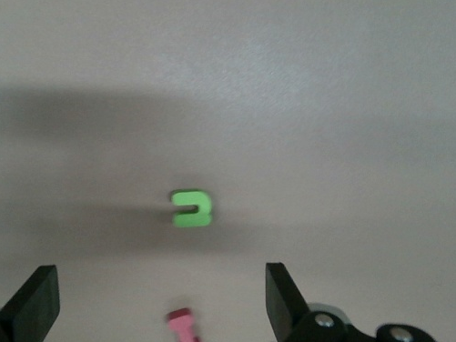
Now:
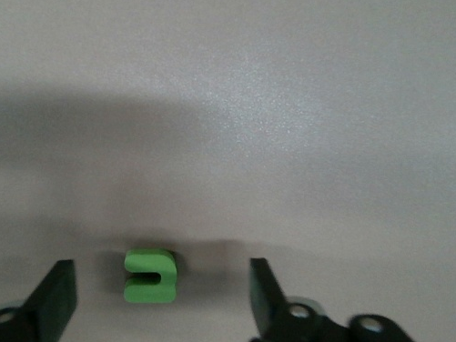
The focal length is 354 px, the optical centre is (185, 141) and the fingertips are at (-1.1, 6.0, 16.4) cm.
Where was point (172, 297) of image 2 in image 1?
[208, 221]
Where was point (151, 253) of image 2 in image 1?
[190, 192]
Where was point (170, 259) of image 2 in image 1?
[205, 196]
